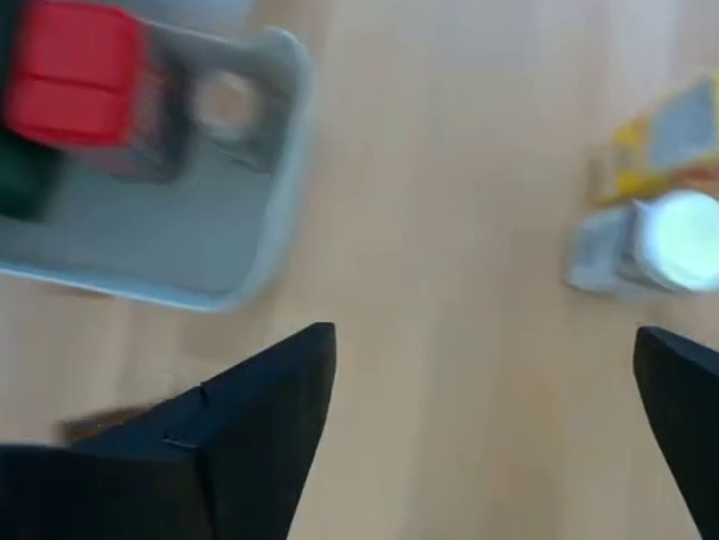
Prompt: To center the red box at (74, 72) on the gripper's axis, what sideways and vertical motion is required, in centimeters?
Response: The gripper should go 17.2 centimeters left and 5.4 centimeters up.

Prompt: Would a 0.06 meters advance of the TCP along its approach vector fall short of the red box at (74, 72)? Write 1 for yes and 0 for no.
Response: 1

